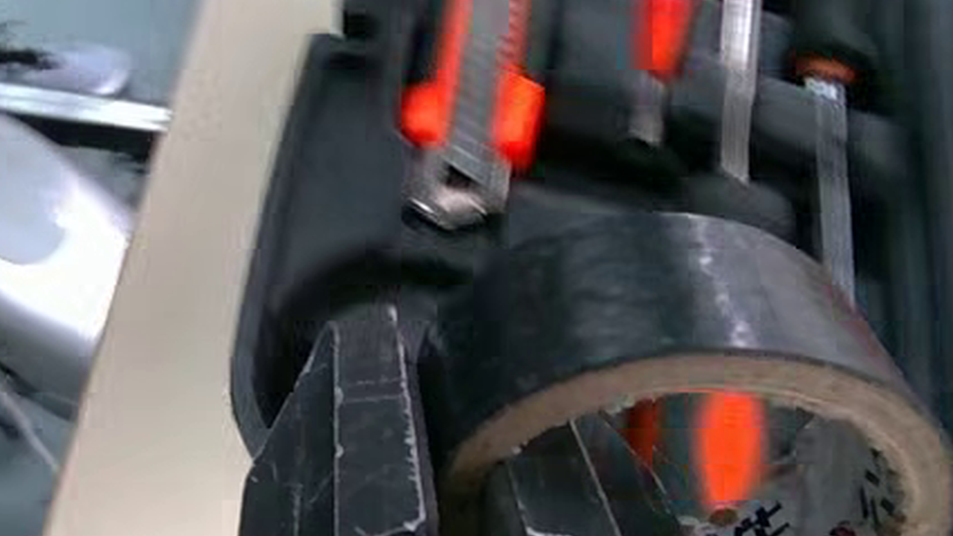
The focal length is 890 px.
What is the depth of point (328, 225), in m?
0.179
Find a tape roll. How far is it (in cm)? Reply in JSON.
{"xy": [637, 308], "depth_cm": 7.1}
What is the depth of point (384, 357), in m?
0.077
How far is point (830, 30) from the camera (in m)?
0.215
